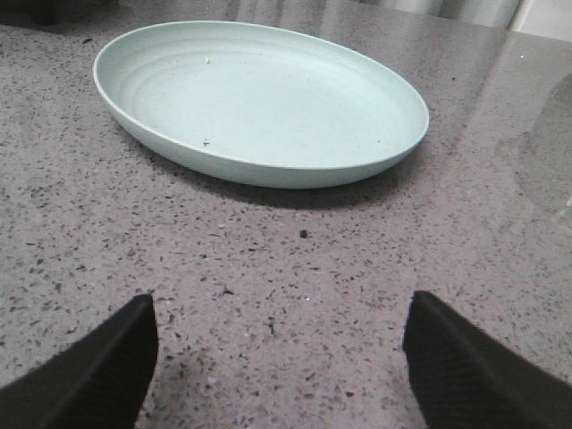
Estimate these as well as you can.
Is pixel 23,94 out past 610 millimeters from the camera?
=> no
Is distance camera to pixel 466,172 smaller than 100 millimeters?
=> no
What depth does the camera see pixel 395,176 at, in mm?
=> 261 millimeters
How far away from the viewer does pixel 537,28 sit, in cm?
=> 63.2 centimeters
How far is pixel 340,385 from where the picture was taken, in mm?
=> 149 millimeters
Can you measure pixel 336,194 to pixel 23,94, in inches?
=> 7.7 inches
